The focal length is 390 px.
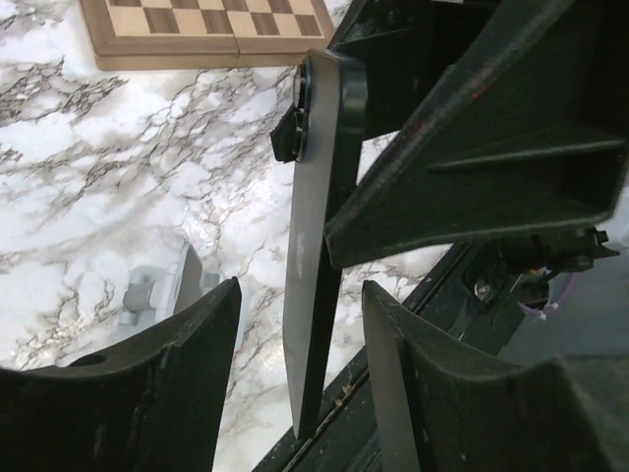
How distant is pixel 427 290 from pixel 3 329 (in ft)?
1.408

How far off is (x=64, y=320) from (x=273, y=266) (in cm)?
19.2

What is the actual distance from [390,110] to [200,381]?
0.440ft

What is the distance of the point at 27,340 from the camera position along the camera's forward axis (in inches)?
11.94

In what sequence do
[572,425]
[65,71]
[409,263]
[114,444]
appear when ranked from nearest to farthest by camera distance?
[572,425]
[114,444]
[65,71]
[409,263]

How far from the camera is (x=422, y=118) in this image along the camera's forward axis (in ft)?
0.310

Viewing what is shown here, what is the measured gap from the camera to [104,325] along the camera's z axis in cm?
32.8

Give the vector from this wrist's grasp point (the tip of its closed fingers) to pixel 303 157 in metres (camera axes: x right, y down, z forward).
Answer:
(0.001, -0.052, 0.005)

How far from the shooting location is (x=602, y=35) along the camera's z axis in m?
0.088

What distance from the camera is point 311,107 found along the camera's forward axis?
0.136 metres

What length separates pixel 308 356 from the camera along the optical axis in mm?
133

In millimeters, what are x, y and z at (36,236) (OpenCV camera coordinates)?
(-238, -4, 323)

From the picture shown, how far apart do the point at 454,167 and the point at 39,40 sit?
436 mm

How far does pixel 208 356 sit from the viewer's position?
10.9cm

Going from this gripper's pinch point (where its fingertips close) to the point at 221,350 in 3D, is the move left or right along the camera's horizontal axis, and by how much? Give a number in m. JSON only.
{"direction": "left", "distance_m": 0.024}

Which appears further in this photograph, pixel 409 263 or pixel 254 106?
pixel 409 263

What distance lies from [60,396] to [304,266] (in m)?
0.099

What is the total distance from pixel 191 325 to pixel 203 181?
12.70 inches

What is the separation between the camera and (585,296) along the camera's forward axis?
0.614 m

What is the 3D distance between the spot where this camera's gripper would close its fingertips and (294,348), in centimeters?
2.8

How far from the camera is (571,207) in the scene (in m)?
0.109

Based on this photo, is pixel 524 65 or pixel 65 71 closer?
pixel 524 65

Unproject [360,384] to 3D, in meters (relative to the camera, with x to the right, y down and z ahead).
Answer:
(0.047, 0.157, 0.419)

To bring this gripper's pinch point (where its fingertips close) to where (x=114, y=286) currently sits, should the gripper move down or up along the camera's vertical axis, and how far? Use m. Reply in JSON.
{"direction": "down", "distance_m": 0.022}

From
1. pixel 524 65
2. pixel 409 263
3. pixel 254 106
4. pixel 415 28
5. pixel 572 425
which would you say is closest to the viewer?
pixel 572 425

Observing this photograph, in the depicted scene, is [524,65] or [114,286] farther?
[114,286]

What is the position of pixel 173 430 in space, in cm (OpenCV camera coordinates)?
(-3.1, 4.1, 8.3)
